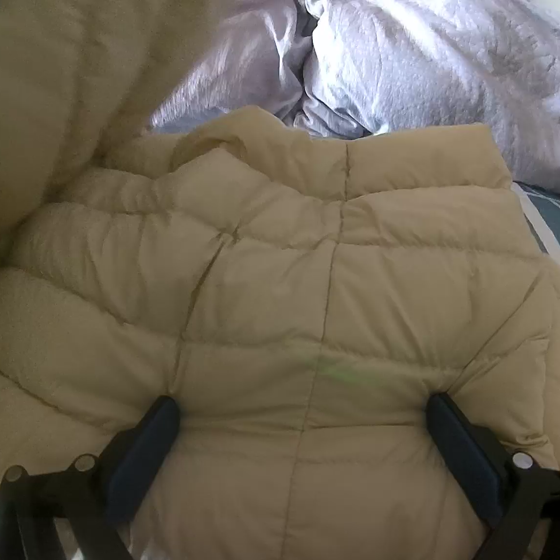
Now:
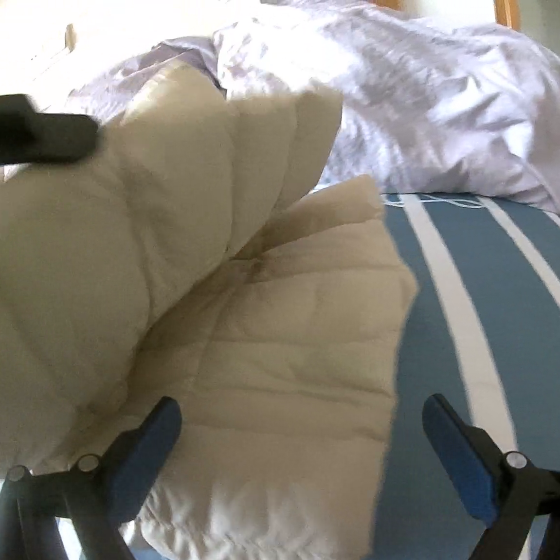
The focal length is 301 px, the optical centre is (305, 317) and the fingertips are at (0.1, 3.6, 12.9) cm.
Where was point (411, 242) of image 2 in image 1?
[537, 241]
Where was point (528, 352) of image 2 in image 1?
out of view
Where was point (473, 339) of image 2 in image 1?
out of view
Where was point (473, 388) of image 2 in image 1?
out of view
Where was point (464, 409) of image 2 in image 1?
out of view
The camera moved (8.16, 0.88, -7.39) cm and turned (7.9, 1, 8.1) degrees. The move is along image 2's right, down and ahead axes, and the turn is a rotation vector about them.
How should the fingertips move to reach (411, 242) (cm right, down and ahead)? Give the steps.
Match in image 1: (537, 241)
Lens distortion: too large to triangulate
Depth ≈ 28.9 cm
Right of the camera ≈ 10.9 cm
Down from the camera ≈ -7.7 cm
Offset = (right, down, depth) − fingertips = (10.9, -7.7, 28.9) − (0.1, 3.6, 12.9) = (10.8, -11.3, 16.0) cm
Between the fingers? no
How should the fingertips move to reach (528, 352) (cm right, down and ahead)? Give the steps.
Match in image 1: out of view, so can't triangulate
Depth ≈ 17.2 cm
Right of the camera ≈ 16.1 cm
Down from the camera ≈ 2.6 cm
Offset = (right, down, depth) − fingertips = (16.1, 2.6, 17.2) − (0.1, 3.6, 12.9) = (16.0, -1.0, 4.3) cm
Between the fingers? no
